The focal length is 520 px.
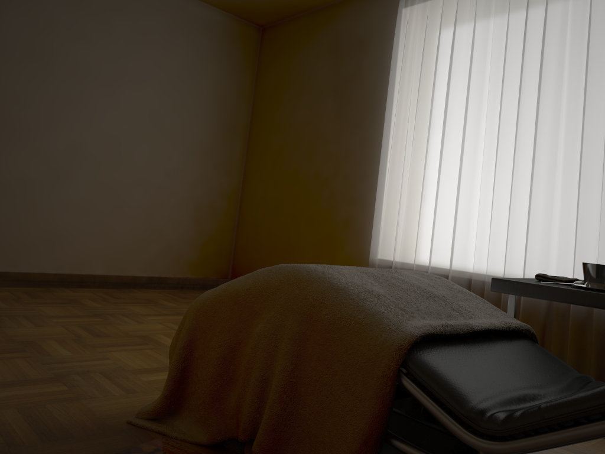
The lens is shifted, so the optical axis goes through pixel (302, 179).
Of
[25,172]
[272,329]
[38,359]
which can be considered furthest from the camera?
[25,172]

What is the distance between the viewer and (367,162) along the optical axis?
12.2ft

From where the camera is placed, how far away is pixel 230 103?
15.6 feet

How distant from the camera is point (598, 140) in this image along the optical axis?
8.32 ft

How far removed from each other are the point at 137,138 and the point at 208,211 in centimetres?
90

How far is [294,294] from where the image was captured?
1232 millimetres

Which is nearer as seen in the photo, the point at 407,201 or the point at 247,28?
the point at 407,201

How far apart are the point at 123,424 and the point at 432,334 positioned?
0.93 m

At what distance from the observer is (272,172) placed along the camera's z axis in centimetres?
452

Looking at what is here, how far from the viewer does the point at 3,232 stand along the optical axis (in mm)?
3521

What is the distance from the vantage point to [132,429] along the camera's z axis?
4.72 ft

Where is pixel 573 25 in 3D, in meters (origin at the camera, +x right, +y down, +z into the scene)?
(1.40, -0.80, 2.70)

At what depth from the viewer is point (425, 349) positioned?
1060mm

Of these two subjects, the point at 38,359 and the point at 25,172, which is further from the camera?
the point at 25,172

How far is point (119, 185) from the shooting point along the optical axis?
4.05 m

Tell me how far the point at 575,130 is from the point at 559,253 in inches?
24.4

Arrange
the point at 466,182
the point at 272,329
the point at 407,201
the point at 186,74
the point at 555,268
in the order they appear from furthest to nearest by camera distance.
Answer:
the point at 186,74
the point at 407,201
the point at 466,182
the point at 555,268
the point at 272,329

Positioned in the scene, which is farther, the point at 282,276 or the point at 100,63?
the point at 100,63

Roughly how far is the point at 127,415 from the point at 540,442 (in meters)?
1.18

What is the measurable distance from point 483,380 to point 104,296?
311cm

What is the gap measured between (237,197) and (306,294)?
3.65 m

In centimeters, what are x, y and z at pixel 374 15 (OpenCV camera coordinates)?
(54, -123, 389)

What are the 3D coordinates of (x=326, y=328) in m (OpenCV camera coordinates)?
(0.05, 0.32, 1.14)
